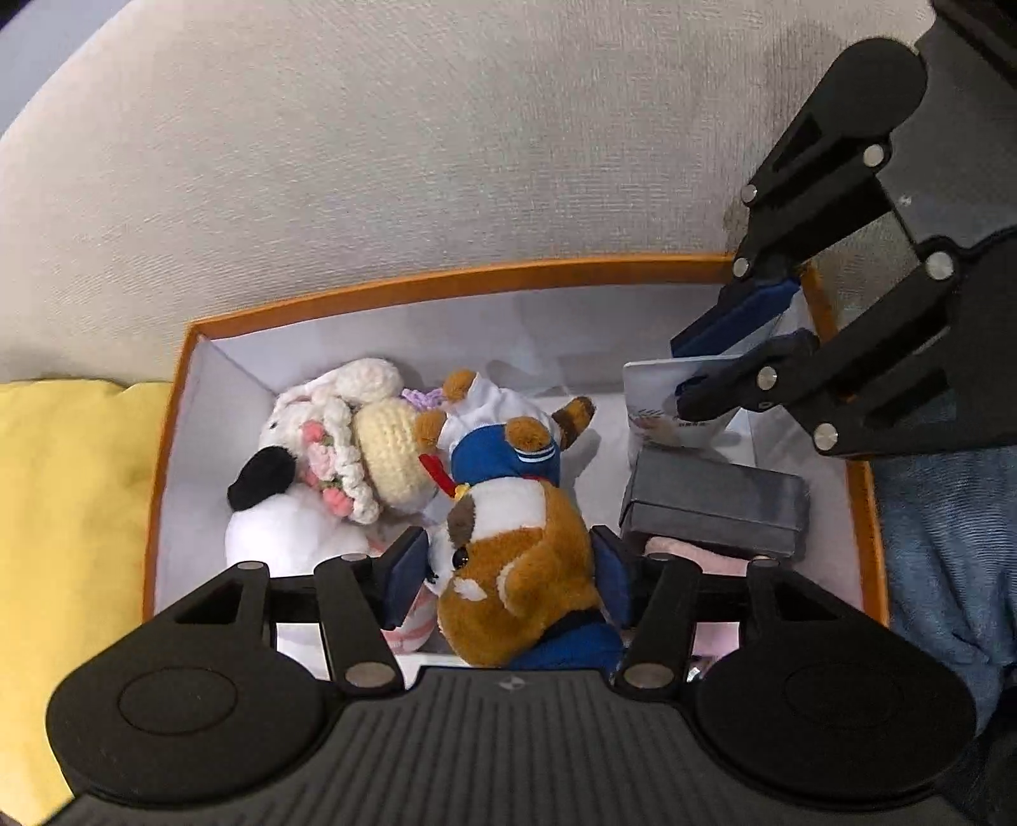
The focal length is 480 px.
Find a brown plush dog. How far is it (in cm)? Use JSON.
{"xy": [510, 555], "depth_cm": 12.5}
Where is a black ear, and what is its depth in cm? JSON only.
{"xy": [270, 471], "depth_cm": 17.7}
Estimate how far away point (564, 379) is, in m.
0.240
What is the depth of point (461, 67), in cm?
12.7
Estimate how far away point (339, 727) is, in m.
0.046
